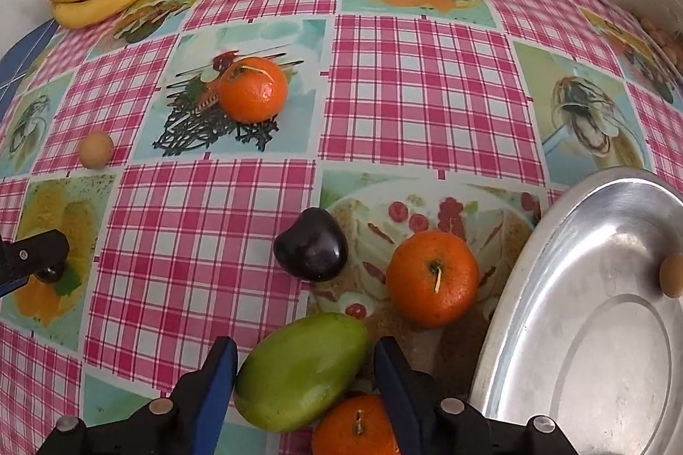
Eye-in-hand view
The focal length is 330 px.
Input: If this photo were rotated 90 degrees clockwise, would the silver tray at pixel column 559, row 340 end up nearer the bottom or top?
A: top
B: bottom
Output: B
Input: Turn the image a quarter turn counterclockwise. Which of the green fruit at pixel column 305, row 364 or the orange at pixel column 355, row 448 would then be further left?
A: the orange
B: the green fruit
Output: B
